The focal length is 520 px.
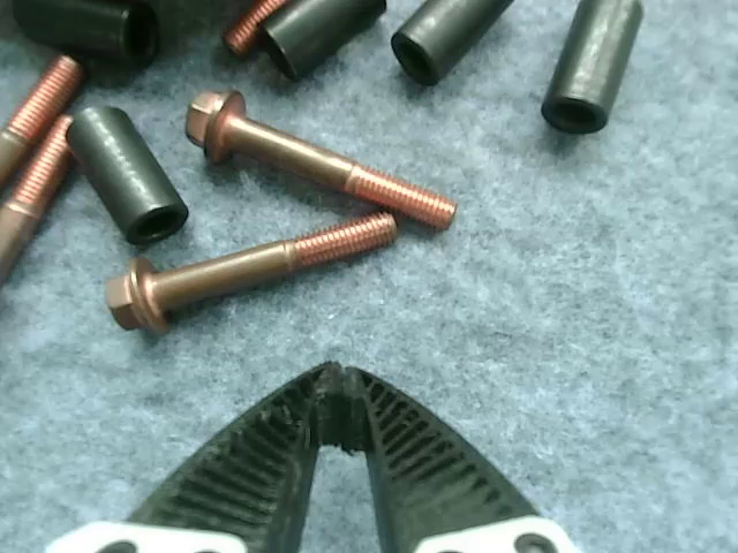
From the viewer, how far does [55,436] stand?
138 mm

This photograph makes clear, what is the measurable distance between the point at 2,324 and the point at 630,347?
170 millimetres

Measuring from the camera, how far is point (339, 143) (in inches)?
5.88

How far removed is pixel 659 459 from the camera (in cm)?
13.4

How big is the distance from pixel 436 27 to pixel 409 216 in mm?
50

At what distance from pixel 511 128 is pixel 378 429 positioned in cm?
9.4

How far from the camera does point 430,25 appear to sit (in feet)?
0.452

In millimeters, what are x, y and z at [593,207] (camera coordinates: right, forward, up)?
(59, 144, 19)

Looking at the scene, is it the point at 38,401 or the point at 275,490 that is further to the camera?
the point at 38,401

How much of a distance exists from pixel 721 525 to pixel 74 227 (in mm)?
190

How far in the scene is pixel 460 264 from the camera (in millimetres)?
143

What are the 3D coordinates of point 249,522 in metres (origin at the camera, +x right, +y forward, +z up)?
(-0.020, 0.080, -0.038)

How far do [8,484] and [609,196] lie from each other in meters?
0.179

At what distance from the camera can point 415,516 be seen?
3.14 inches

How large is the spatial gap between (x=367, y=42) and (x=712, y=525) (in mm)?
161

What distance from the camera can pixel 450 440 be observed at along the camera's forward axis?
0.321 feet

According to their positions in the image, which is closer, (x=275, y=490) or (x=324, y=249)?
(x=275, y=490)

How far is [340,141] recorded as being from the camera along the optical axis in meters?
0.149

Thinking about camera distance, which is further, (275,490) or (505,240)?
(505,240)

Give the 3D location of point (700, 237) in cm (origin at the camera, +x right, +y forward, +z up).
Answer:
(8.7, 14.3, 1.1)

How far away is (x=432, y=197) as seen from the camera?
0.457ft
